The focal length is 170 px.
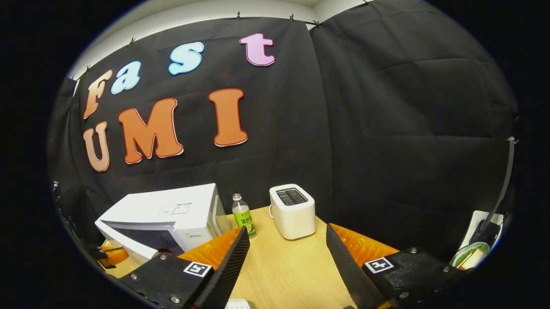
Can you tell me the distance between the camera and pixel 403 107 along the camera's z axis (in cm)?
51.1

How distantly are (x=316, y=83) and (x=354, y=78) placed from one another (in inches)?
10.00

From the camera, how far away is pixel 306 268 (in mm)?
352

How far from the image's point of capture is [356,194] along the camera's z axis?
83.1cm

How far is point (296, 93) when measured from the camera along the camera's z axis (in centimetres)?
86.2

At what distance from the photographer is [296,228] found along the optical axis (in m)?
0.50

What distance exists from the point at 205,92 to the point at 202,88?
1.23 inches

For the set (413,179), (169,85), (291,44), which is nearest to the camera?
(413,179)

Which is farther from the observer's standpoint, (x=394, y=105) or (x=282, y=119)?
(x=282, y=119)

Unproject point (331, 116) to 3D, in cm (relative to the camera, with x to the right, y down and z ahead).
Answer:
(34.9, -27.0, 92.7)

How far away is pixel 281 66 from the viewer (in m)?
0.81

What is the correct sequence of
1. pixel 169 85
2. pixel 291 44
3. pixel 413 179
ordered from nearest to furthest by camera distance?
pixel 413 179
pixel 169 85
pixel 291 44

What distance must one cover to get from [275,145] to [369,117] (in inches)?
20.84

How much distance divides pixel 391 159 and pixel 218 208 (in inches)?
30.08

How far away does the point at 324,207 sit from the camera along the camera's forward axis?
40.79 inches

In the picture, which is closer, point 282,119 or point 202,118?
point 202,118

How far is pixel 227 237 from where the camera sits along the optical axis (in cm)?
11.8

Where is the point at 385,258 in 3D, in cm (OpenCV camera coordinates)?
(6.4, 7.1, 5.8)

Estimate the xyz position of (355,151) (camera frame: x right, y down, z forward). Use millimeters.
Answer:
(446, -19, 809)

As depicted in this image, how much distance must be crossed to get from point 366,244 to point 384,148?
727 mm

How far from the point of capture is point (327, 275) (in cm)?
31.0

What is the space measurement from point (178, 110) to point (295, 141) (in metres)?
0.66

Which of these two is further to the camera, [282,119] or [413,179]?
[282,119]
